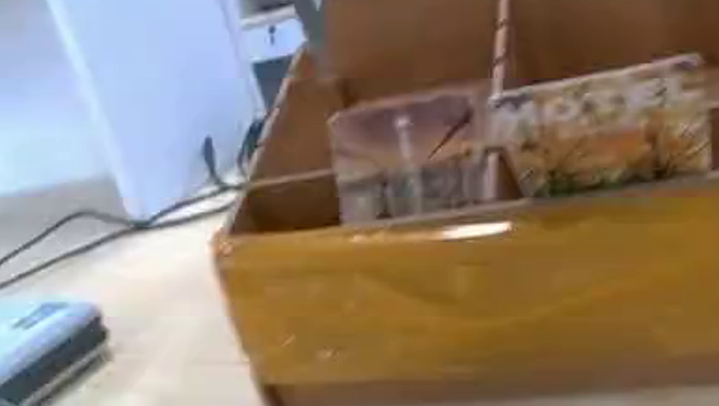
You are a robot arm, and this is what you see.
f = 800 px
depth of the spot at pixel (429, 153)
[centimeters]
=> ~27.7 cm
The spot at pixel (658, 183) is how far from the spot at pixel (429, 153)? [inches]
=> ~3.1 in
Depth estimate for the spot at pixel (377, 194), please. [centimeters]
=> ~28.5 cm
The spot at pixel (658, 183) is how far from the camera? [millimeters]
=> ~232 mm
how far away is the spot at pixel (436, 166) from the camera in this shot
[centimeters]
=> ~27.7 cm
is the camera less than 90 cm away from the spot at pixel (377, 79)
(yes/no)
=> yes
